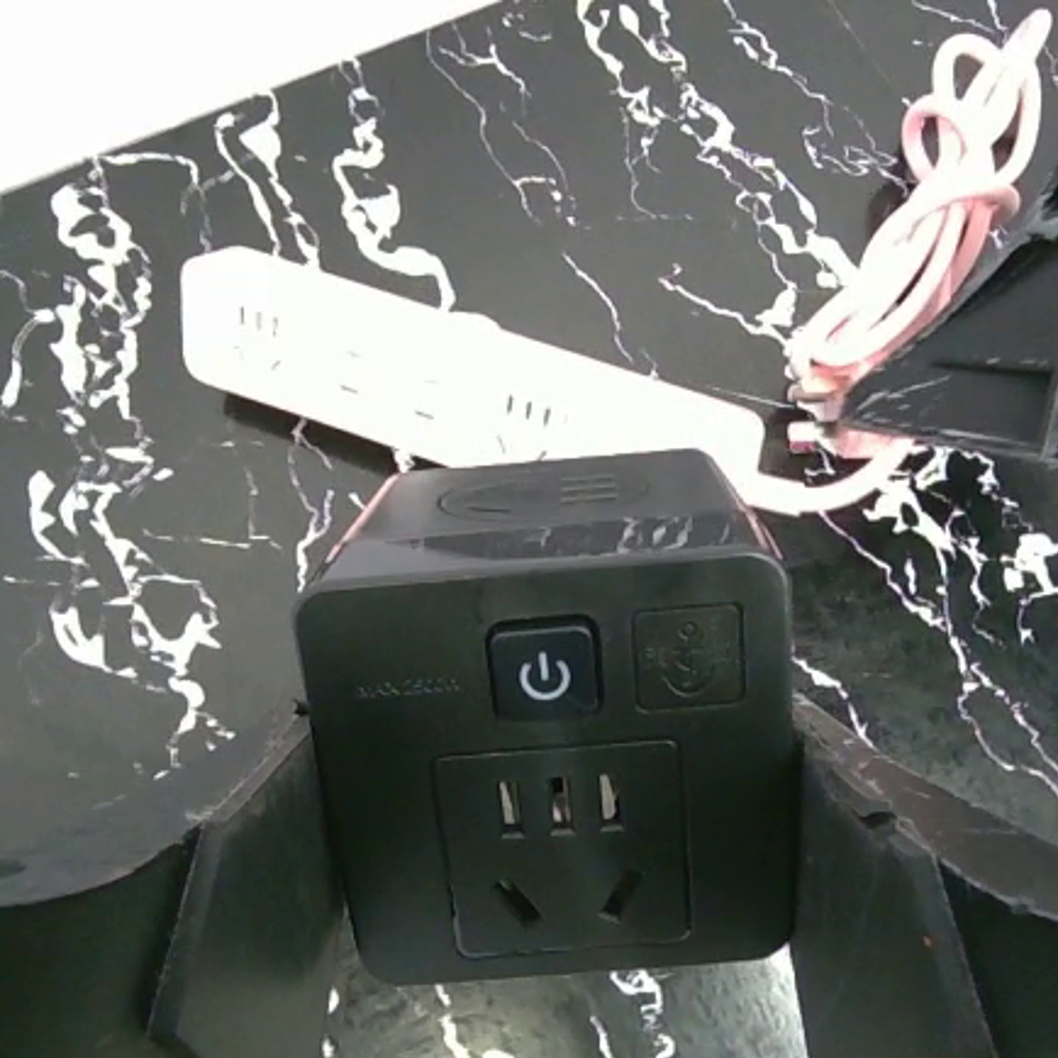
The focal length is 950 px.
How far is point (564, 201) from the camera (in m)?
0.377
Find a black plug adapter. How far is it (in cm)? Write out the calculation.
Position in the image: (544, 647)
Endpoints: (316, 735), (790, 699)
Span in pixels = √((790 − 316)² + (735 − 699)²) = 475 px
True span ≈ 5.9 cm
Distance from the camera = focal length × true span ÷ span in pixels = 950 × 5.9 ÷ 475 = 11.8 cm
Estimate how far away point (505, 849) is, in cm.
12.1
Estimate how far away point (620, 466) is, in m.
0.152
